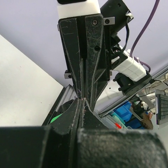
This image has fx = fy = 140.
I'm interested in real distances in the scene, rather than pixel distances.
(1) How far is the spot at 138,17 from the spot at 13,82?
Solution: approximately 26 in
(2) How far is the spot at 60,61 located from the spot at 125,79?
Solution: approximately 17 in
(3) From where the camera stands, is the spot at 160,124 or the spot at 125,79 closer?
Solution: the spot at 125,79
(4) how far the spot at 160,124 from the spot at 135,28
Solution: approximately 19 in
